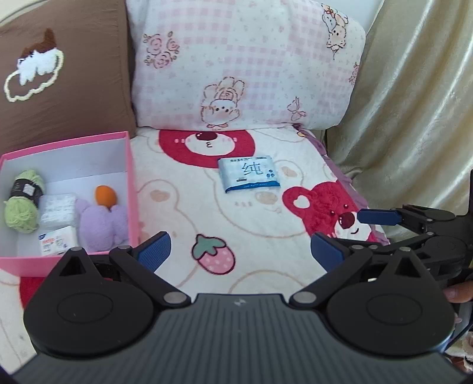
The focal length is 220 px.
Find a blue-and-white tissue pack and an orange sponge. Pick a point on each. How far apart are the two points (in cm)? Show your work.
Blue-and-white tissue pack: at (255, 171), depth: about 45.3 cm
Orange sponge: at (105, 196), depth: about 33.2 cm
Gap in the image plane: about 26.7 cm
Depth gap = 45.3 - 33.2 = 12.1 cm
Distance = sqrt(gap in the image plane^2 + depth gap^2) = sqrt(26.7^2 + 12.1^2) = 29.3 cm
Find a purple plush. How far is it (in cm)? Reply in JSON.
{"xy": [102, 228], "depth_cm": 29.6}
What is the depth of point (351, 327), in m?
0.04
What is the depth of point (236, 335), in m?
0.05
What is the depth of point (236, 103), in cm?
49.2
